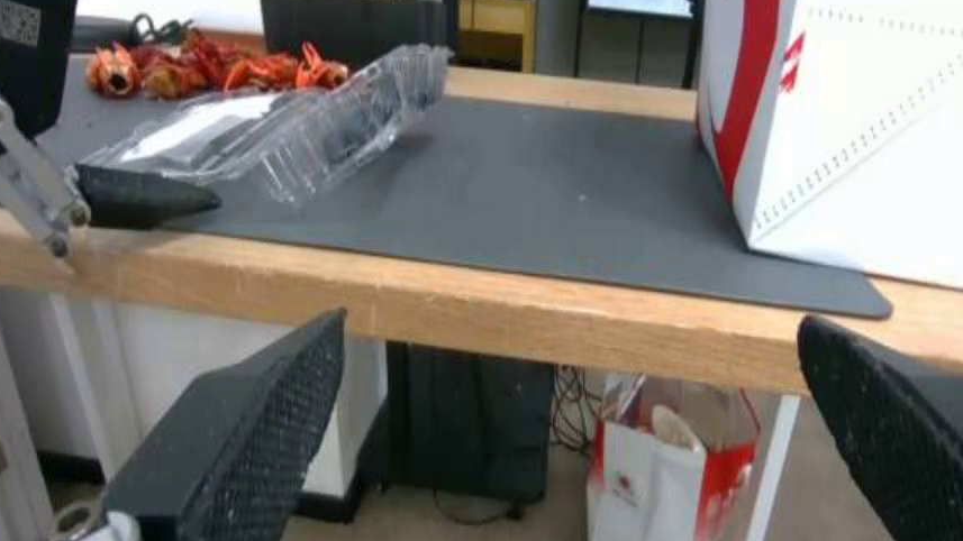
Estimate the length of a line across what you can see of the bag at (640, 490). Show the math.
True size ~ 27.1 cm
Edge pixels: (587, 479), (728, 509)
Size in the image = sqrt((728 - 587)**2 + (509 - 479)**2) = 144 px
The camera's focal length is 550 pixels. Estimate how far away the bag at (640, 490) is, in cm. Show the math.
Distance = focal length * true size / size in the image = 550 * 27.1 / 144 = 103.5 cm
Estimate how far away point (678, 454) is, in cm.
99.6
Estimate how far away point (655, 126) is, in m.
0.60
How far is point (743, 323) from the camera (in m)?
0.28
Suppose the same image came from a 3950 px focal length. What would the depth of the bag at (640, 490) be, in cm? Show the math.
Distance = focal length * true size / size in the image = 3950 * 27.1 / 144 = 743.4 cm
